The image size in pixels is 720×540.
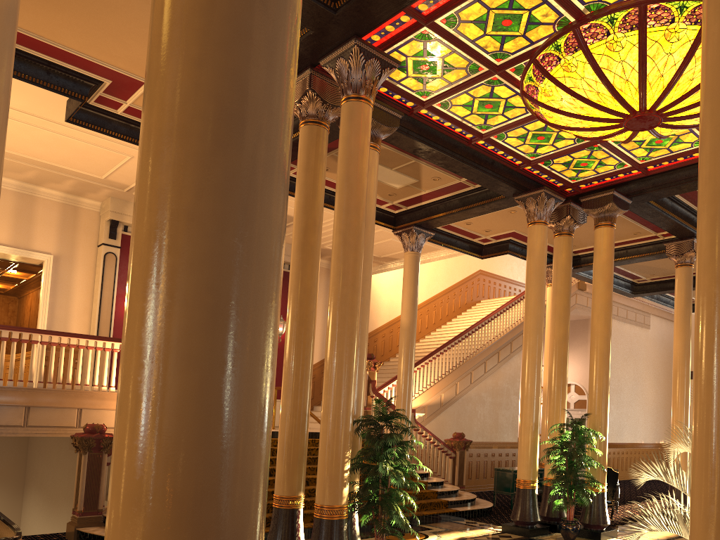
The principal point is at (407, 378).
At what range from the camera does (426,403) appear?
49.5ft

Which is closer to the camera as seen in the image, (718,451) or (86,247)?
(718,451)

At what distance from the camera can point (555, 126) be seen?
8230 mm

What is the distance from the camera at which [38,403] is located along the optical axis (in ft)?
30.3

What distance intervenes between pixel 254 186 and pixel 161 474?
0.66 m

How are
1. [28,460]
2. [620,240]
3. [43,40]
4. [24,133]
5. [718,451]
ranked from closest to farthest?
[718,451]
[43,40]
[24,133]
[620,240]
[28,460]

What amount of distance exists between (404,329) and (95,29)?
24.3 ft

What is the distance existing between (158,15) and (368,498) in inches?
239

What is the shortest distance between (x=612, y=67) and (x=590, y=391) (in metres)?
5.34

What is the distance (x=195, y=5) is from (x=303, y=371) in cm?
591

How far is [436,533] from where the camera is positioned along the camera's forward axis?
10115mm

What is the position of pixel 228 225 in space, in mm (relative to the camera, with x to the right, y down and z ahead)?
(-397, -335, 1332)

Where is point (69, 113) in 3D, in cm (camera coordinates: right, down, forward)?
(-479, -372, 857)

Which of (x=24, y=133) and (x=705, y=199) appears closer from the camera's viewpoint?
(x=705, y=199)

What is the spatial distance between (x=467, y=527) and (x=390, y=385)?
446 cm

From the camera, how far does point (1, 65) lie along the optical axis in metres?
4.42

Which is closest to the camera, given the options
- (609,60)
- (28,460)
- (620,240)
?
(609,60)

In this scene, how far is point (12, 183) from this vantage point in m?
12.3

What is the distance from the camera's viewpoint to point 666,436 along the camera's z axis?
24.6 meters

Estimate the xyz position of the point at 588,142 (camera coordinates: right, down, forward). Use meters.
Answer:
(2.69, -3.60, 9.31)

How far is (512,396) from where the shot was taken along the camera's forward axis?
17.5 metres

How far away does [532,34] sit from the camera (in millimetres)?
6792

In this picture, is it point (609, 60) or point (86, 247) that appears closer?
point (609, 60)
